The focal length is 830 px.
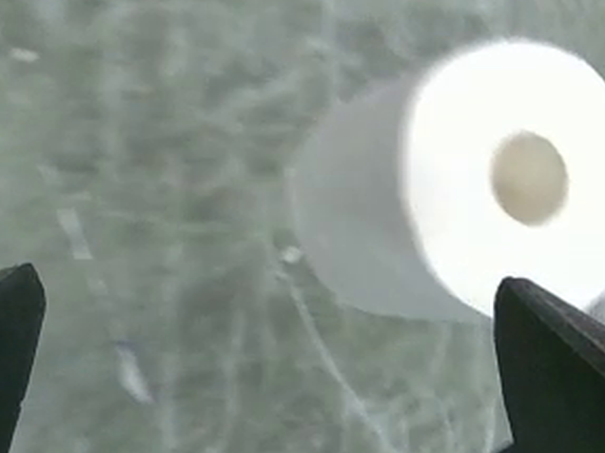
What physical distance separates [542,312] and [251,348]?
253 millimetres

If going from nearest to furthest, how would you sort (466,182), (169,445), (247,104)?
(466,182), (169,445), (247,104)

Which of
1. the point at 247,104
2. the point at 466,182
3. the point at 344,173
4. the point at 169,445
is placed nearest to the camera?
the point at 466,182

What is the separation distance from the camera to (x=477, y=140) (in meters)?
0.298

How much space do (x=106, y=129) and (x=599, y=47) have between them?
0.923 feet

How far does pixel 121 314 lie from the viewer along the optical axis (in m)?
0.343

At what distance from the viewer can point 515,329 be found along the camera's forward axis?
0.442 feet

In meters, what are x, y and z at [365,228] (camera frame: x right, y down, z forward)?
(0.024, 0.001, 0.316)

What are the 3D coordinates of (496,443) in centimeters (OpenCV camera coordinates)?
(9.7, 10.8, 41.6)

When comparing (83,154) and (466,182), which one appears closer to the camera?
(466,182)

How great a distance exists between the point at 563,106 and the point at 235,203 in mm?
144

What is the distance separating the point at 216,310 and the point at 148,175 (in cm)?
6.5

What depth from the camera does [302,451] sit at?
0.373 meters

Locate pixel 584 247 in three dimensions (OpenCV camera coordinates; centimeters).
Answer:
(10.7, 0.8, 31.5)

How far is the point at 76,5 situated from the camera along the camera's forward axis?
34.1 centimetres

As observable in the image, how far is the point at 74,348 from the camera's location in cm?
33.4

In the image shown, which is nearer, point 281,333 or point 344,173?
point 344,173

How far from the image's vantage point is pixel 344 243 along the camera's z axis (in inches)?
13.34

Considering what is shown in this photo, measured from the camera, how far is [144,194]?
349 millimetres

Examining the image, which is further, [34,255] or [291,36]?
[291,36]

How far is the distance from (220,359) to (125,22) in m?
0.151

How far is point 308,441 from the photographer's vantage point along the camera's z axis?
0.375 metres

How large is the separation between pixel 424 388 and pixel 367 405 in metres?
0.032
